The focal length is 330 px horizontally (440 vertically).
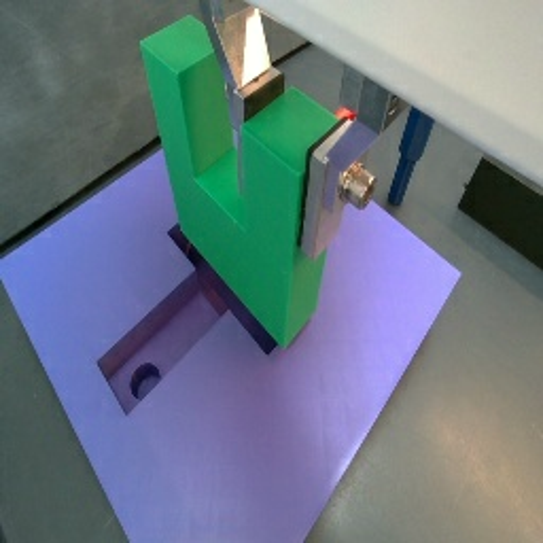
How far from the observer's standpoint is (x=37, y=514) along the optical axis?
20.4 cm

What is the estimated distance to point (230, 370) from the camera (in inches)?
7.69

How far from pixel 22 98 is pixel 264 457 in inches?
12.52

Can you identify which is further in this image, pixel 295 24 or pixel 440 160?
pixel 440 160

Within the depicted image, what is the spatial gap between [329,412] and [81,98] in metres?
0.319

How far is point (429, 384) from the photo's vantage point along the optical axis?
250mm

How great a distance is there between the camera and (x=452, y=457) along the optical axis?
0.226 meters

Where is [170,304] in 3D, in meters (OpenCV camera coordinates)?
(-0.064, 0.015, 0.225)

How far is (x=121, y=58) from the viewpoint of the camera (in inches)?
13.50

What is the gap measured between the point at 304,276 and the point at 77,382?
5.41 inches

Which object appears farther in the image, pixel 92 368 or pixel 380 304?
pixel 380 304

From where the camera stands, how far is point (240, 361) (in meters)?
0.198

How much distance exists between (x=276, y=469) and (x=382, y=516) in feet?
0.288

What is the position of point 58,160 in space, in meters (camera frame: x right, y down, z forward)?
(-0.199, -0.082, 0.316)

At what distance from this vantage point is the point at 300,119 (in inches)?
5.14

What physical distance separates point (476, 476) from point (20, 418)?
0.315m

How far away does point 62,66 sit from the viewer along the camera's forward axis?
1.033ft

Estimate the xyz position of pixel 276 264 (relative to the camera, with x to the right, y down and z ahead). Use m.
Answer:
(0.005, -0.003, 0.156)

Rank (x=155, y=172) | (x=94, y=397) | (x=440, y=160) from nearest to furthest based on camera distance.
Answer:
(x=94, y=397) → (x=155, y=172) → (x=440, y=160)

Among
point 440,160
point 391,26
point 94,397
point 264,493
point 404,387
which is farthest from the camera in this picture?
point 440,160

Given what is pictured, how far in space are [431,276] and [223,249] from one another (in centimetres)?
14.5

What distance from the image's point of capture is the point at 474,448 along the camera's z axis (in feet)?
0.752

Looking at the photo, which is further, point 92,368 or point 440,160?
point 440,160
